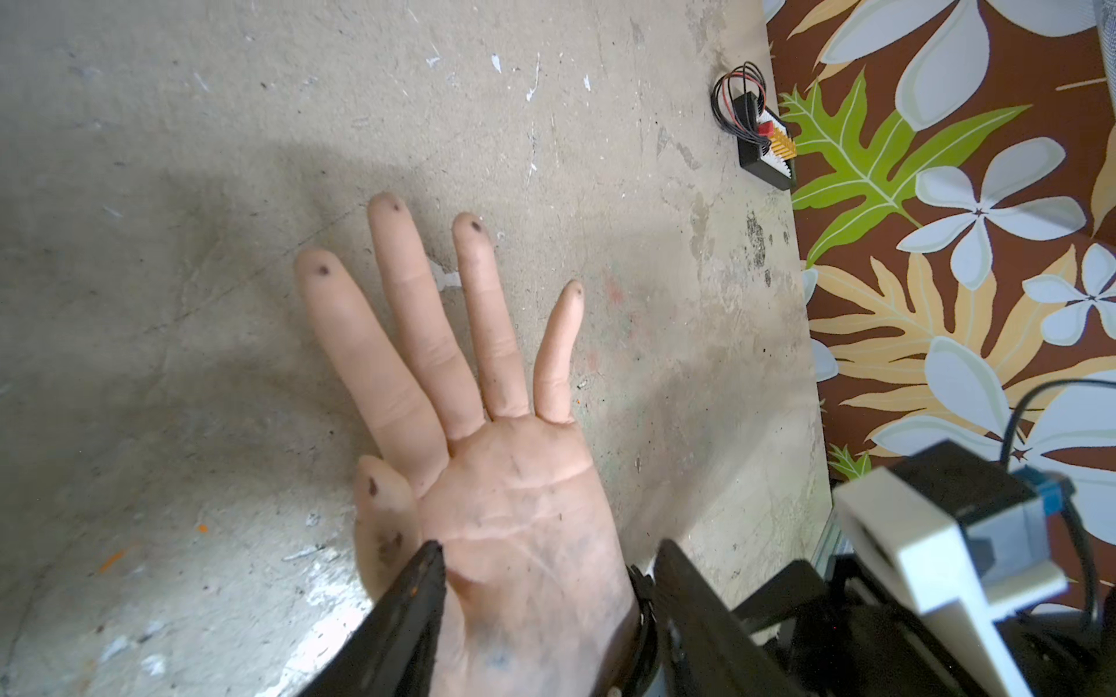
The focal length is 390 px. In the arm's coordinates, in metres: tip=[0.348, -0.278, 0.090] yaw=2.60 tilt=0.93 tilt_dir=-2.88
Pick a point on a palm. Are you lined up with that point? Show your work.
Palm: at (512, 513)
Where the gripper would land if lowered vertically: (479, 531)
Gap right in the image ≈ 0.012 m
Gap up in the image ≈ 0.004 m
Image right, in the arm's axes = (cos(yaw), sin(yaw)) = (cos(2.60), sin(2.60)) = (-0.857, 0.516)
Image up, in the arm's axes = (-sin(yaw), cos(yaw)) = (-0.516, -0.857)
Move = gap right × image right + gap up × image up = 0.012 × (-0.857, 0.516) + 0.004 × (-0.516, -0.857) = (-0.012, 0.003) m
Target = tip + move = (0.348, -0.278) + (-0.012, 0.003) = (0.336, -0.275) m
Length of the move = √((-0.012)² + 0.003²) = 0.012 m
Lined up (within 0.02 m)? 0.012 < 0.02, so yes
